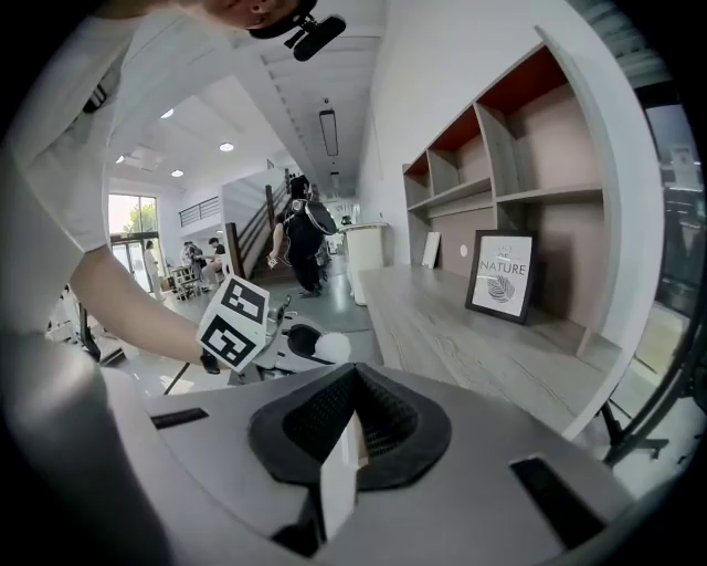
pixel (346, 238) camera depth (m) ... 1.54
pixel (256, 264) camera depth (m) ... 3.36
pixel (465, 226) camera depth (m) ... 0.60
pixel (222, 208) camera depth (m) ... 2.46
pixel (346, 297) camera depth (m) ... 1.95
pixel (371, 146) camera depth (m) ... 1.93
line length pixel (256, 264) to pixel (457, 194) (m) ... 3.83
